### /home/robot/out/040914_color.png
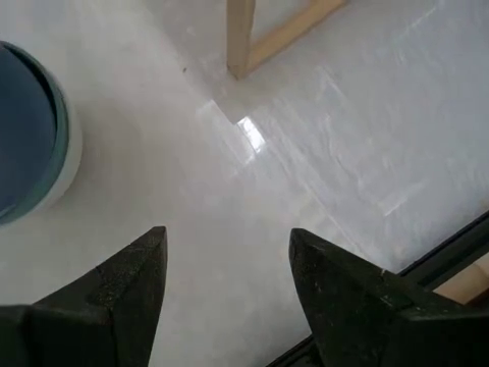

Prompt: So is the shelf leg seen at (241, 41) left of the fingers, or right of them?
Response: With the gripper as reference, the shelf leg seen at (241, 41) sits to the right.

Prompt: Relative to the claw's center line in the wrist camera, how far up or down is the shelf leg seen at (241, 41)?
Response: For the arm to point straight at the shelf leg seen at (241, 41), its up/down shift in the gripper's own frame is 7.2cm up.

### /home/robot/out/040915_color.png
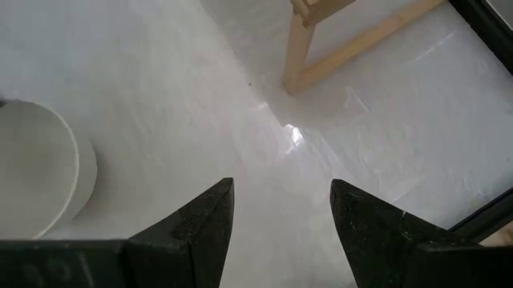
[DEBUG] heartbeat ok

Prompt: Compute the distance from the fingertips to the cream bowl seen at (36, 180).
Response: The gap between the jaw tips and the cream bowl seen at (36, 180) is about 36.1cm.

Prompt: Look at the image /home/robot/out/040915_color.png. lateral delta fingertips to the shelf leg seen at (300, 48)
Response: For the fingers to line up with the shelf leg seen at (300, 48), the hand should shift 2.7cm to the right.

